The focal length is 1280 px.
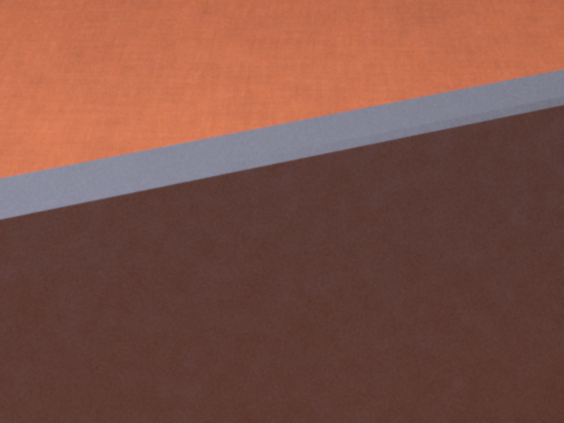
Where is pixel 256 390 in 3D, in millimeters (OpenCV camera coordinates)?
(-5, 34, 243)

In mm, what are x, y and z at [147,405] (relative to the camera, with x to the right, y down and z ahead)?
(-24, 35, 233)

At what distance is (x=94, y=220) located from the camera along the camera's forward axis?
19.1 centimetres

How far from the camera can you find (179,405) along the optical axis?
0.24m

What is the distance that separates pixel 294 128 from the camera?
0.20 m

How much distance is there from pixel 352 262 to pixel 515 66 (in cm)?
53.8

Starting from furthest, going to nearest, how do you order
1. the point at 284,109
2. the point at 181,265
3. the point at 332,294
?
the point at 284,109, the point at 332,294, the point at 181,265

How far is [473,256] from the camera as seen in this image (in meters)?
0.24

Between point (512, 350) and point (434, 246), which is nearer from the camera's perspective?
point (434, 246)

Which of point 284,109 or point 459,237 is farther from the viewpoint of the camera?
point 284,109

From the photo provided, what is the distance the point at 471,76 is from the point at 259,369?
514 mm

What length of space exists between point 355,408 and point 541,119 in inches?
3.11

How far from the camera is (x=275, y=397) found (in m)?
0.25

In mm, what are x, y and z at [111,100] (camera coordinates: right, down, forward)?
(-94, -61, 710)

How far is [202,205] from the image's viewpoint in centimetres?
19.8

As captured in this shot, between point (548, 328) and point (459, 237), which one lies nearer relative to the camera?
point (459, 237)

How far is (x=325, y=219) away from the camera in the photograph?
21.2 centimetres

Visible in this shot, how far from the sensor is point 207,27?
0.80m

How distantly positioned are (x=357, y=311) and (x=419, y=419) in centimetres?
5.0

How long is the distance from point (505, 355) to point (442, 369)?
15 millimetres

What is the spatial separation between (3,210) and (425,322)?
9.5cm

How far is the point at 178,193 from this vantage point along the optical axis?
0.635 ft

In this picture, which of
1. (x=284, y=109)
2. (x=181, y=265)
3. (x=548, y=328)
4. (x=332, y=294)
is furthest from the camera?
(x=284, y=109)
